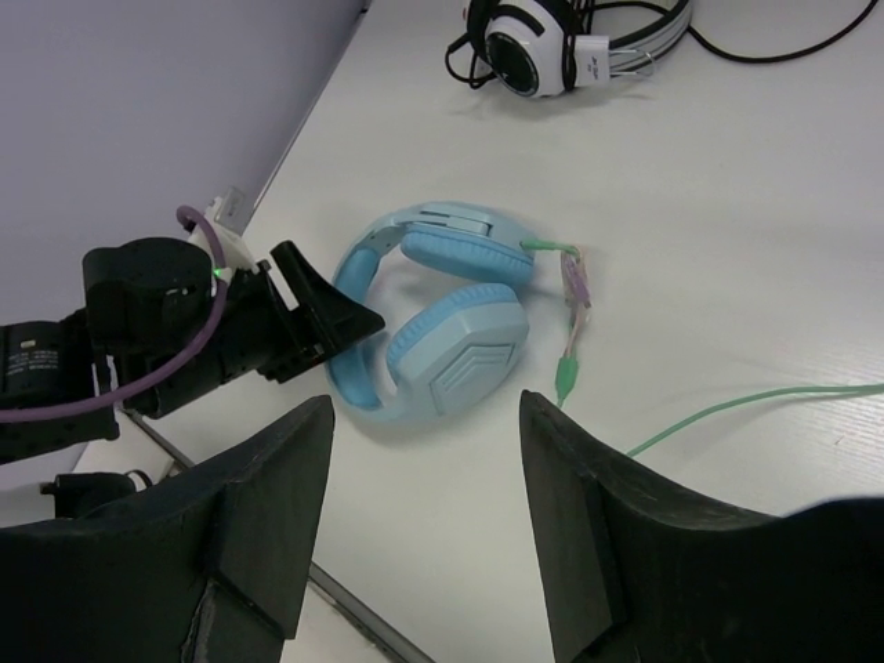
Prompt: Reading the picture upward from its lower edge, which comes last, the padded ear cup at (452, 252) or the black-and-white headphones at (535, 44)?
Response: the black-and-white headphones

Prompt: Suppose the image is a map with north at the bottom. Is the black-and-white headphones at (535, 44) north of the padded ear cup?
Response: no

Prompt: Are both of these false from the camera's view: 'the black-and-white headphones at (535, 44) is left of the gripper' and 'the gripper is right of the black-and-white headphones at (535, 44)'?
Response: yes

